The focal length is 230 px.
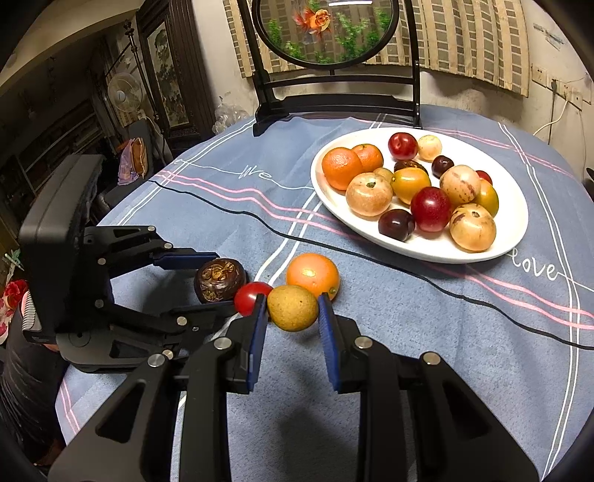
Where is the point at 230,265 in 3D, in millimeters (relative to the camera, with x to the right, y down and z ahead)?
(-52, 19, 182)

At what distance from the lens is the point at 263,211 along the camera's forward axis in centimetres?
24.8

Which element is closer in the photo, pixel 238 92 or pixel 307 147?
pixel 307 147

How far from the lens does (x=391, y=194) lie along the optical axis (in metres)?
0.19

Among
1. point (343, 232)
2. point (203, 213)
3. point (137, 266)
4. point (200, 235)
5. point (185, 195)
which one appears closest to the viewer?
point (137, 266)

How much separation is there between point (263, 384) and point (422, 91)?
3.740 ft

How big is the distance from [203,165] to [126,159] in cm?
182.8

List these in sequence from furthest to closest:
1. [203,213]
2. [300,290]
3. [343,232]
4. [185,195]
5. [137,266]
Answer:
[185,195] > [203,213] > [343,232] > [137,266] > [300,290]

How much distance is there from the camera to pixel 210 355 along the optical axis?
0.226 ft

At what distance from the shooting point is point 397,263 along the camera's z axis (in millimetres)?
174

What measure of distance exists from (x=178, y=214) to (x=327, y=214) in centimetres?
20.5

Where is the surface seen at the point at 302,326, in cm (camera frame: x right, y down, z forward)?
(0.4, 4.1, 10.8)

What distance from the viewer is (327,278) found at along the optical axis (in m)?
0.15

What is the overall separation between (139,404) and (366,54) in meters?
0.52

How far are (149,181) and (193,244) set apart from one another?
266 millimetres

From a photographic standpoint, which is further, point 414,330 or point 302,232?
point 302,232

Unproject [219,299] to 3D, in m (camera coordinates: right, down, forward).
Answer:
(-0.058, 0.044, 0.166)

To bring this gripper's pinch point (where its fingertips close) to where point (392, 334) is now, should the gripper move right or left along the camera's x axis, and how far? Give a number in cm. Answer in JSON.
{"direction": "right", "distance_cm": 6.6}

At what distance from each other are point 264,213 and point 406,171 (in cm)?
15.4

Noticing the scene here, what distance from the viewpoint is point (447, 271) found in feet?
0.51

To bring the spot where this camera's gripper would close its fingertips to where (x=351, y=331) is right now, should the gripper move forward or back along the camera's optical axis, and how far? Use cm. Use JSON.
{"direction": "back", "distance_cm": 4.2}

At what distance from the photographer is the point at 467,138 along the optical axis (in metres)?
0.29

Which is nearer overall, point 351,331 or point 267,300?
point 351,331

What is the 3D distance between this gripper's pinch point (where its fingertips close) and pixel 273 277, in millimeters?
64

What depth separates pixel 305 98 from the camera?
436mm

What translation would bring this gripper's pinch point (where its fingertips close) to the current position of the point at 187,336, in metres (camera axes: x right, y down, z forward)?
(-0.071, 0.026, 0.001)

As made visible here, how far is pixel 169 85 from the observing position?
117.6 cm
